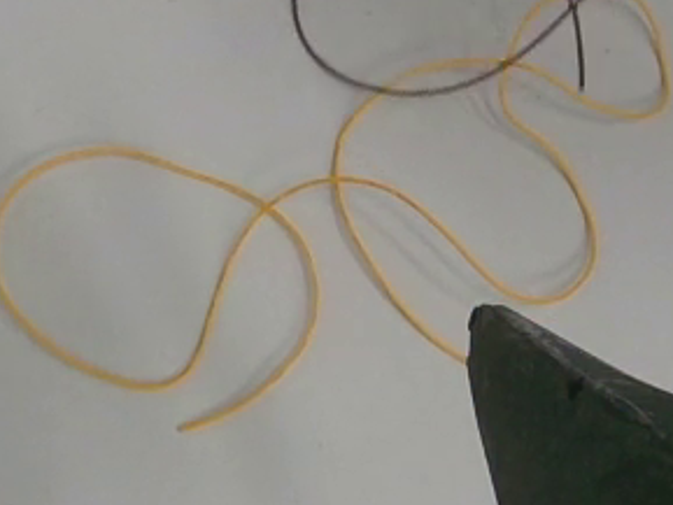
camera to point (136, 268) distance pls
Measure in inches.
about 13.9 in
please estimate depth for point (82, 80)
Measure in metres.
about 0.359 m
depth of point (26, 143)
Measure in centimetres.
about 35.0 cm
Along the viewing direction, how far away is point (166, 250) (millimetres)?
about 356 mm
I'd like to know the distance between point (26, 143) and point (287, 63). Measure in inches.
about 4.4 in
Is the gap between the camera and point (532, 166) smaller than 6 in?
no
